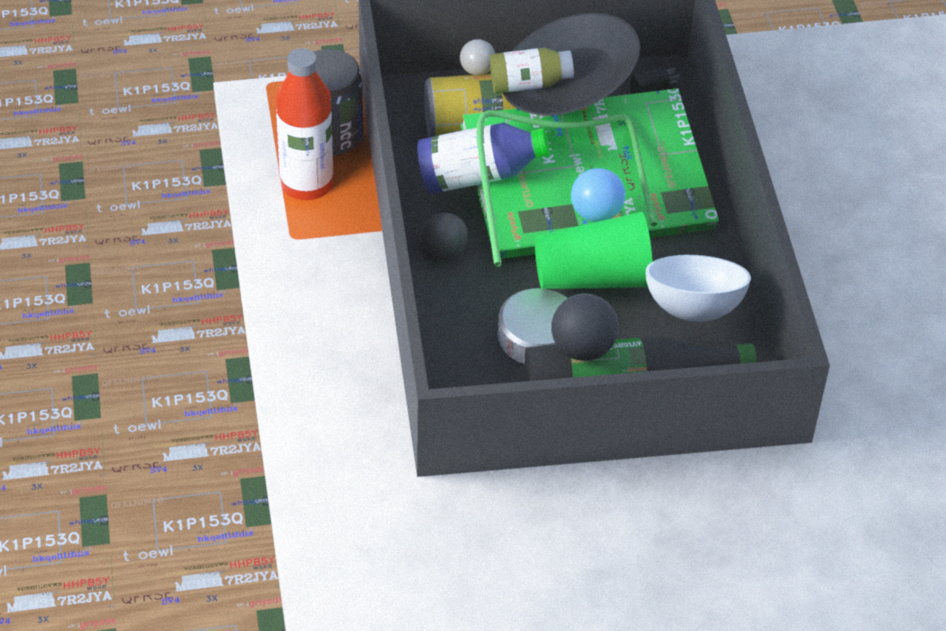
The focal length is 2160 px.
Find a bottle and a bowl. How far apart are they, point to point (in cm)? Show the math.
Bottle: at (304, 129), depth ≈ 229.9 cm
Bowl: at (697, 286), depth ≈ 224.0 cm
Difference in the image plane ≈ 44.5 cm
Depth difference = 229.9 - 224.0 = 5.9 cm
Total distance = sqrt(difference in the image plane^2 + depth difference^2) = sqrt(44.5^2 + 5.9^2) = 44.9 cm
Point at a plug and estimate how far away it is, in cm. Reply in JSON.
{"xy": [652, 80], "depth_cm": 247.9}
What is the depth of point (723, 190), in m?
2.403
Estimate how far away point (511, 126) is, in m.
2.300
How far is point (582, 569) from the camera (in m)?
2.060
